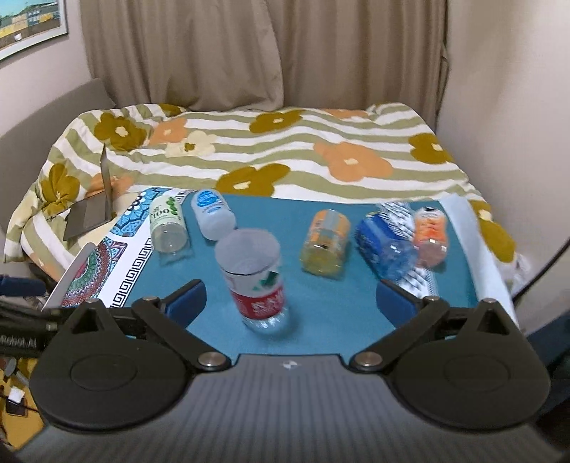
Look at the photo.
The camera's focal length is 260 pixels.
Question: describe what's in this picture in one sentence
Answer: A black gripper with blue pads faces a blue surface holding several colored cup-like or bottle-like items, with a flower-patterned bedspread and beige curtains behind.

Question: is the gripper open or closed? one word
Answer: Open

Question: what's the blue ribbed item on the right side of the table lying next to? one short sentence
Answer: It's next to a small orange item on its right.

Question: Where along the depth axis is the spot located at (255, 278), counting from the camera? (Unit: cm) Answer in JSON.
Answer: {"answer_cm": 23.1}

